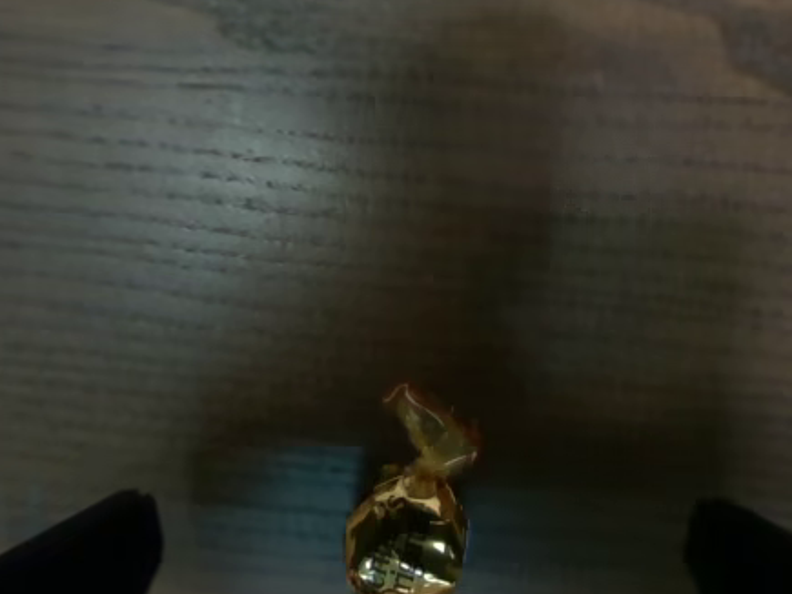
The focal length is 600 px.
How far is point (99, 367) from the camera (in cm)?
10.7
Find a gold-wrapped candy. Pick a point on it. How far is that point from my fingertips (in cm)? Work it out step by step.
Where the fingertips would meet: pixel (432, 497), depth ≈ 9.9 cm
Gold-wrapped candy: pixel (406, 525), depth ≈ 9.7 cm
Ahead = object depth - fingertip depth = 9.7 - 9.9 = -0.2 cm
Right of the fingertips ≈ -0.4 cm
Down from the fingertips ≈ 0.4 cm
Distance = √(ahead² + right² + down²) = √((-0.2)² + (-0.4)² + 0.4²) = 0.6 cm
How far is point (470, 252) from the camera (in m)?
0.104
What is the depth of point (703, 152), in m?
0.101
